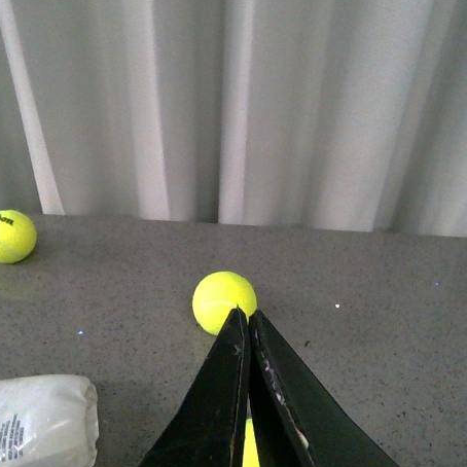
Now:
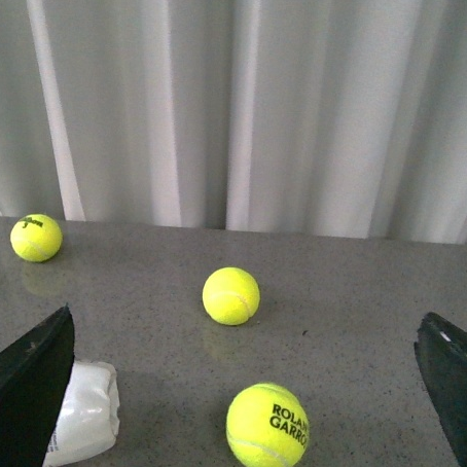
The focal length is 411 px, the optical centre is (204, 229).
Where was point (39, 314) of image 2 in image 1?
[9, 325]
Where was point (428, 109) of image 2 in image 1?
[442, 90]
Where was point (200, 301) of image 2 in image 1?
[190, 308]
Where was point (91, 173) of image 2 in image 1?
[68, 162]
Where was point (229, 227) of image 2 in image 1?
[222, 220]
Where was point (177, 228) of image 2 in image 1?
[165, 222]
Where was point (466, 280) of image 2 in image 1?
out of view
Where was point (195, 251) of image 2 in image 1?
[185, 248]
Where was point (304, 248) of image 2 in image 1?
[304, 244]
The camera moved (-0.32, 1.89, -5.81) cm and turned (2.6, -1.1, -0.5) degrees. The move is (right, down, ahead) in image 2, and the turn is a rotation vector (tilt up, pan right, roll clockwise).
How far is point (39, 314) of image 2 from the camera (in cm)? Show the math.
In image 1: (9, 325)
Lens distortion: small
Corrected for the turn = (9, 325) rotated by (-2.6, 1.1, 0.5) degrees = (15, 342)
Disparity in y = 342 - 314 = 28 px
Pixels from centre = 342 - 229 = 113 px
Depth = (focal length × move down - pixels from centre × move ahead) / disparity = (411 × 1.89 - 113 × (-5.81)) / 28 = (776.79 - (-656.53)) / 28 = 1433.32 / 28 = 51.2 cm
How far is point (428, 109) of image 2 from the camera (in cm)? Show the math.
In image 1: (442, 90)
Lens distortion: small
Corrected for the turn = (442, 90) rotated by (-2.6, 1.1, 0.5) degrees = (450, 111)
Disparity in x = 450 - 428 = 22 px
Pixels from centre = 450 - 204 = 246 px
Depth = (focal length × move right - pixels from centre × move ahead) / disparity = (411 × (-0.32) - 246 × (-5.81)) / 22 = (-131.52 - (-1429.26)) / 22 = 1297.74 / 22 = 59.0 cm
